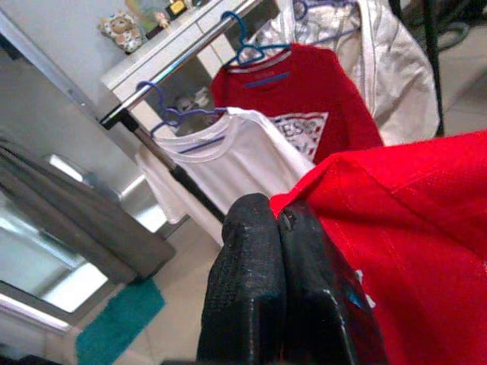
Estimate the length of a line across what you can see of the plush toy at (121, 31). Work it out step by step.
Real size ≈ 11.1 cm
Edge pixels: (114, 41), (133, 17)
Size in pixels = √((133 − 114)² + (41 − 17)²) = 31 px
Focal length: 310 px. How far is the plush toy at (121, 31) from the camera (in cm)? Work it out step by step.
Distance = focal length × real size / size in pixels = 310 × 11.1 / 31 = 111.0 cm
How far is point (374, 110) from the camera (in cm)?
74.0
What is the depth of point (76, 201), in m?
1.220
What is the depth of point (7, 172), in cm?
108.8
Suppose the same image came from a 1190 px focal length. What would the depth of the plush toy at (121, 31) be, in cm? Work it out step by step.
Distance = focal length × real size / size in pixels = 1190 × 11.1 / 31 = 426.1 cm
